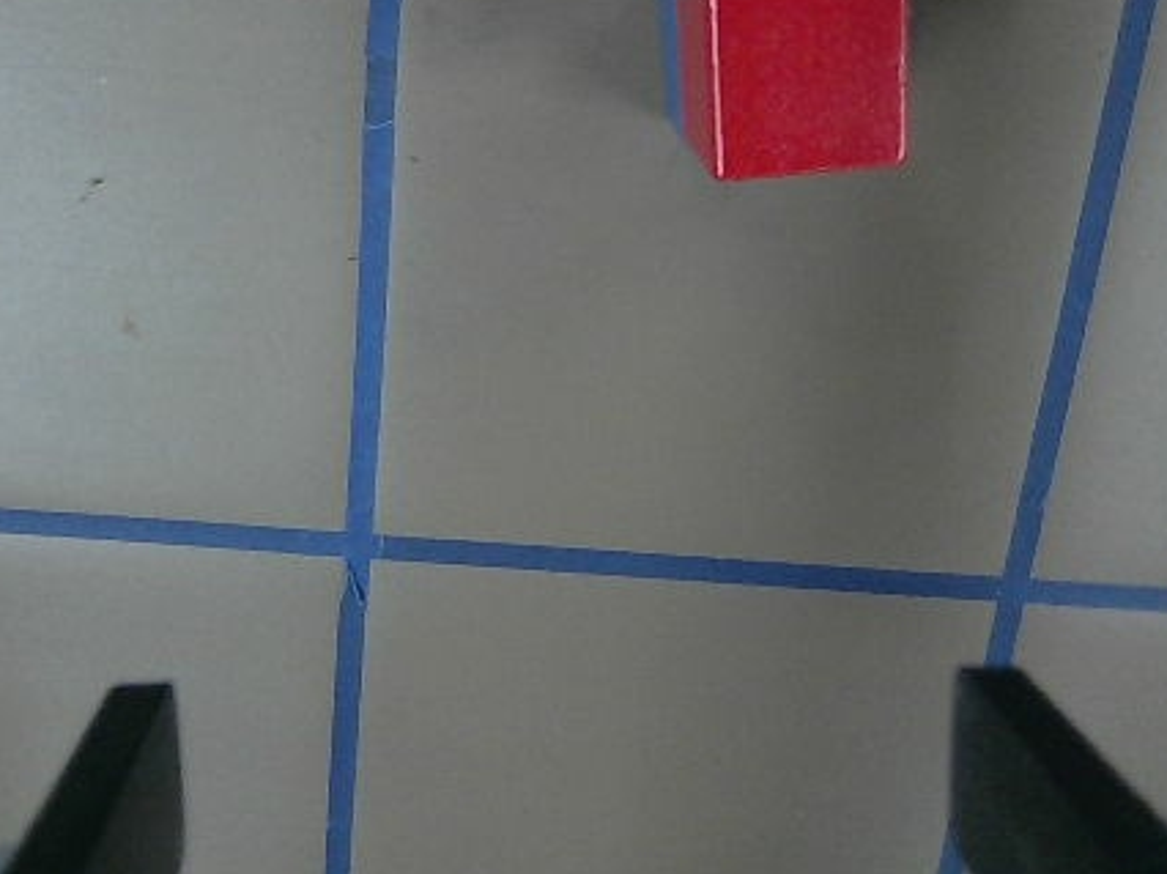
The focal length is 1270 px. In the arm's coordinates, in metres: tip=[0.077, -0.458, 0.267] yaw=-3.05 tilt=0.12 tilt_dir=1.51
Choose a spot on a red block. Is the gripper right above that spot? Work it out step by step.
Red block: pixel (782, 50)
Going straight down, the gripper lands at: (517, 242)
Offset right in the image ≈ 0.070 m
Offset up in the image ≈ 0.068 m
Image right, in the arm's axes = (cos(yaw), sin(yaw)) = (cos(-3.05), sin(-3.05)) = (-0.996, -0.091)
Image up, in the arm's axes = (-sin(yaw), cos(yaw)) = (0.091, -0.996)
Move = offset right × image right + offset up × image up = 0.070 × (-0.996, -0.091) + 0.068 × (0.091, -0.996) = (-0.064, -0.074) m
New position = tip + move = (0.077, -0.458) + (-0.064, -0.074) = (0.013, -0.532) m
Distance to move = √((-0.064)² + (-0.074)²) = 0.098 m
Lined up (within 0.02 m)? 0.098 ≥ 0.02, so no
